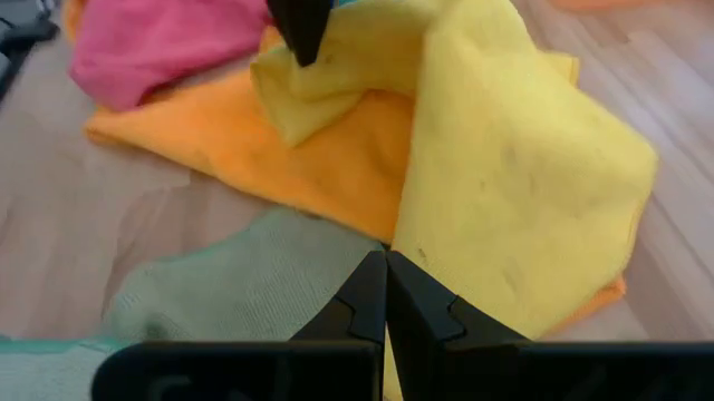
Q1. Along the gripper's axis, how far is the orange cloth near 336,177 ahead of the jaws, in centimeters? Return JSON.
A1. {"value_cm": 13.3}

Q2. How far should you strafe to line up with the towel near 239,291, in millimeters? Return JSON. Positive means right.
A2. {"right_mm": -79}

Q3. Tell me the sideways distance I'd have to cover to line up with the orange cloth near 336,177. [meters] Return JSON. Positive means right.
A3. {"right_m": -0.023}

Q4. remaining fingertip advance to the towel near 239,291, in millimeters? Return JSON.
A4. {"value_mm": 85}

